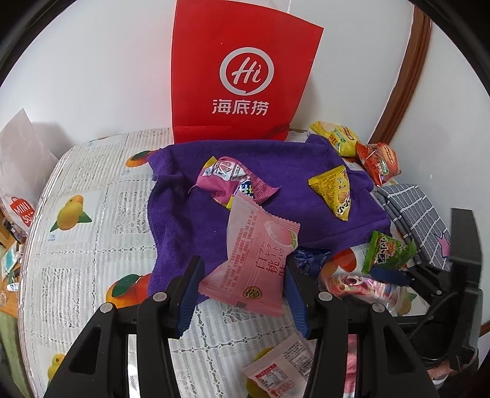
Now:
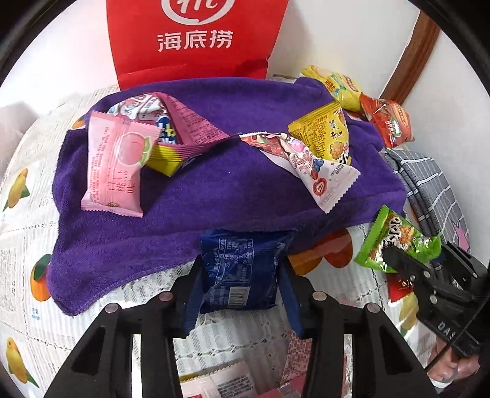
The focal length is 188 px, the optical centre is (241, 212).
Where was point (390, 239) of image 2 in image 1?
[381, 253]
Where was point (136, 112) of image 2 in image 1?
[230, 176]
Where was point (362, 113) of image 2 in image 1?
[357, 158]
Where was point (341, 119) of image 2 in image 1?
[345, 176]
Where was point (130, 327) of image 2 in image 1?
on the gripper
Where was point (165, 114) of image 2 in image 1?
[247, 178]
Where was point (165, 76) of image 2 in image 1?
[215, 134]
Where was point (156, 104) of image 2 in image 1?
[241, 171]
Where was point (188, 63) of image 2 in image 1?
[234, 125]
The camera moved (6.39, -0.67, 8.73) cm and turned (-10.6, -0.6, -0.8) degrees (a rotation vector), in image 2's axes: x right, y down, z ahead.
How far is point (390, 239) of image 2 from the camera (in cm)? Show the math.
In image 1: (381, 253)
Lens distortion: too large to triangulate
Depth ≈ 13.1 cm
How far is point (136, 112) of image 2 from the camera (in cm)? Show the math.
In image 1: (230, 176)
Lens distortion: too large to triangulate
Depth ≈ 10.5 cm
